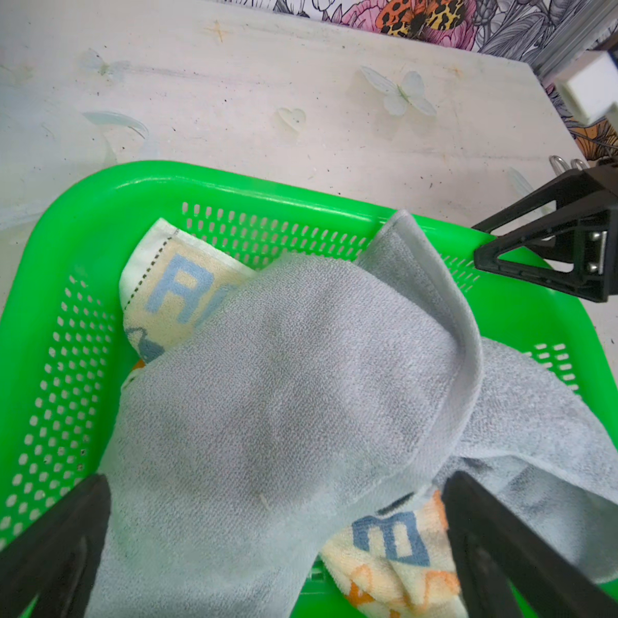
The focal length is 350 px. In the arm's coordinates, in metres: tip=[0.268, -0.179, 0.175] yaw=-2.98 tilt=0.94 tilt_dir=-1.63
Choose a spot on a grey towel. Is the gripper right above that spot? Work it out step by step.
Grey towel: pixel (278, 374)
Going straight down, the gripper lands at: (233, 490)
Gap right in the image ≈ 0.019 m
Gap up in the image ≈ 0.047 m
Image right, in the arm's axes = (cos(yaw), sin(yaw)) = (cos(-2.98), sin(-2.98)) = (-0.987, -0.161)
Image up, in the arm's axes = (-sin(yaw), cos(yaw)) = (0.161, -0.987)
Move = gap right × image right + gap up × image up = 0.019 × (-0.987, -0.161) + 0.047 × (0.161, -0.987) = (-0.011, -0.049) m
Target = tip + move = (0.268, -0.179) + (-0.011, -0.049) = (0.257, -0.228) m
Length of the move = √((-0.011)² + (-0.049)²) = 0.050 m
Lined up (within 0.02 m)? 0.050 ≥ 0.02, so no
